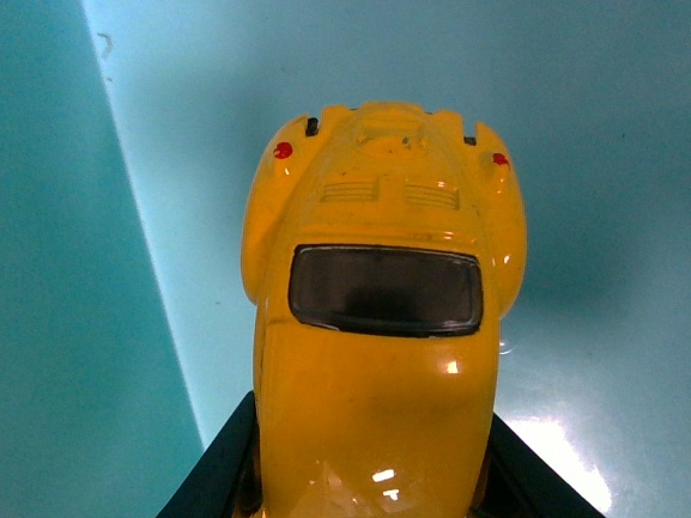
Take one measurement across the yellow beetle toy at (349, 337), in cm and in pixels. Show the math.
Actual size ≈ 3.6 cm
Endpoints: (255, 337), (499, 337)
Apparent size = 499 - 255 = 244 px
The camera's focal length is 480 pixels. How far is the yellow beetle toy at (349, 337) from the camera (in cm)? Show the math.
Depth = focal length · actual size / apparent size = 480 · 3.6 / 244 = 7.1 cm
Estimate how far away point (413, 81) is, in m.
0.13
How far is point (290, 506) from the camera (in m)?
0.07
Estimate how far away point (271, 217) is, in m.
0.08
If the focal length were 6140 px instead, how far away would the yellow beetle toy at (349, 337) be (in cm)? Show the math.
Depth = focal length · actual size / apparent size = 6140 · 3.6 / 244 = 90.6 cm
